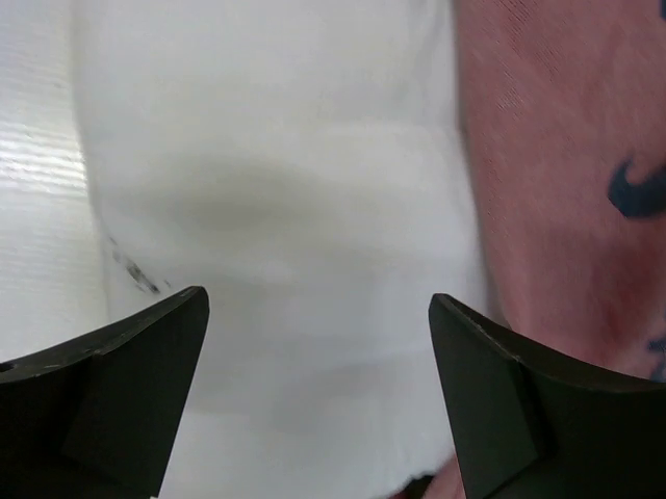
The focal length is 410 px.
- Looking at this photo directly, which side of the picture is the pillowcase located at (562, 156) on, left or right?
- right
- Is the pillowcase located at (562, 156) neither left of the centre nor in the exact middle of the photo?
- yes
